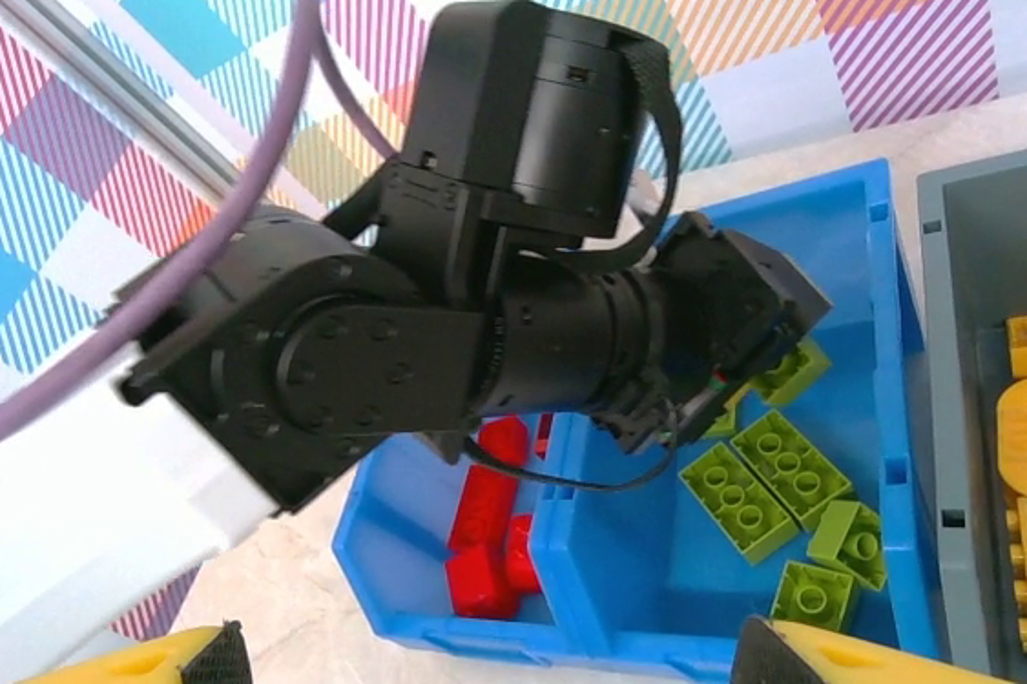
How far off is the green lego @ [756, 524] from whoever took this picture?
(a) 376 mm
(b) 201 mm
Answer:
a
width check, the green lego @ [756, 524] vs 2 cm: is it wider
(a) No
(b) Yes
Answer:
b
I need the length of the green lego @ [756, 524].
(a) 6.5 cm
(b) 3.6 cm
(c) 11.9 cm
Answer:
a
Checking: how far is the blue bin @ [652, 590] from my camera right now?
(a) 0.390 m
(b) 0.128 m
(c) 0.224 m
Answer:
a
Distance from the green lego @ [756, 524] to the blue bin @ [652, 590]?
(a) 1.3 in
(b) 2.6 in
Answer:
b
